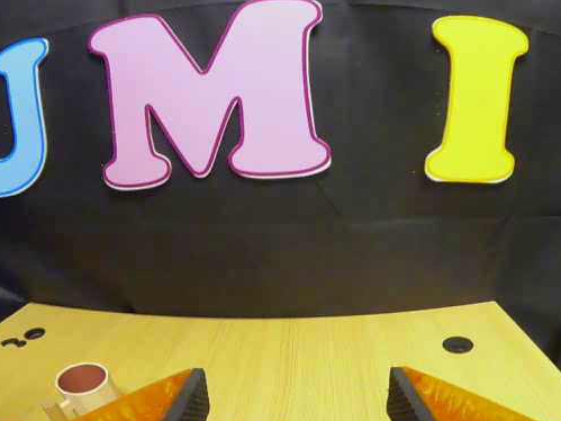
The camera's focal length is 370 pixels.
How much distance separates the camera from the spot at 413,142?
[A] 32.7 centimeters
[B] 51.3 centimeters
Answer: B
Check whether the distance from the camera to the spot at 553,204 exceeds 100 centimeters.
[A] Yes
[B] No
Answer: B
Distance of the spot at 251,115 relative to the spot at 413,142?
[A] 40.5 centimeters
[B] 24.6 centimeters
Answer: B
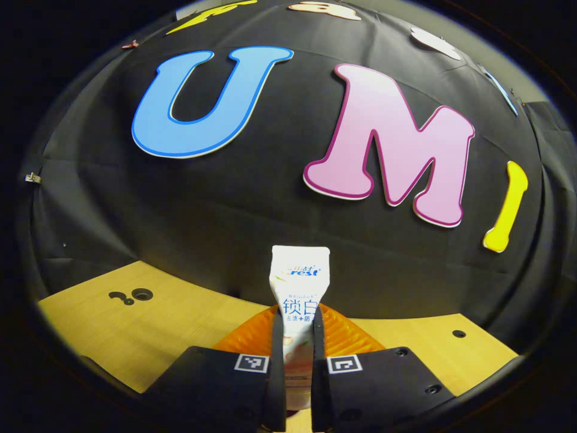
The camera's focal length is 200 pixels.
How much distance separates the camera from the spot at 174,104?
[A] 38.2 centimeters
[B] 26.0 centimeters
Answer: B
Check whether the distance from the camera to the spot at 222,337 exceeds 50 centimeters.
[A] No
[B] Yes
Answer: A
Distance of the spot at 222,337 relative to the spot at 393,214?
[A] 5.0 centimeters
[B] 20.1 centimeters
[C] 10.0 centimeters
[D] 40.3 centimeters
Answer: D
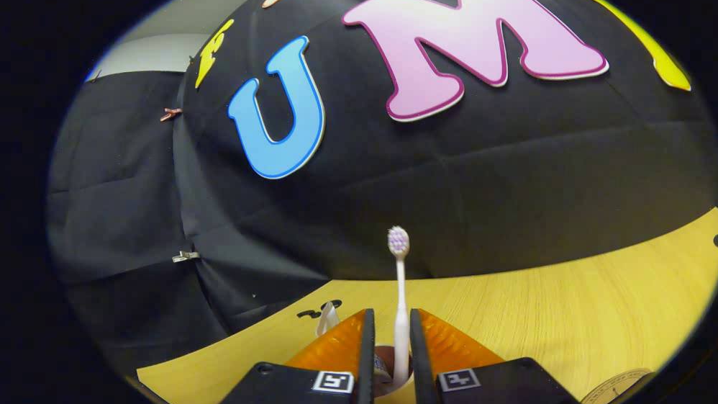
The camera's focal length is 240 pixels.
How much distance separates the camera from the spot at 559,141?
[A] 11.9 centimeters
[B] 70.4 centimeters
[C] 38.9 centimeters
[D] 21.5 centimeters
Answer: D
Check whether the distance from the camera to the spot at 312,325 exceeds 28 centimeters.
[A] No
[B] Yes
Answer: B
Distance of the spot at 275,128 relative to the spot at 312,325?
[A] 44.8 centimeters
[B] 15.1 centimeters
[C] 26.0 centimeters
Answer: A
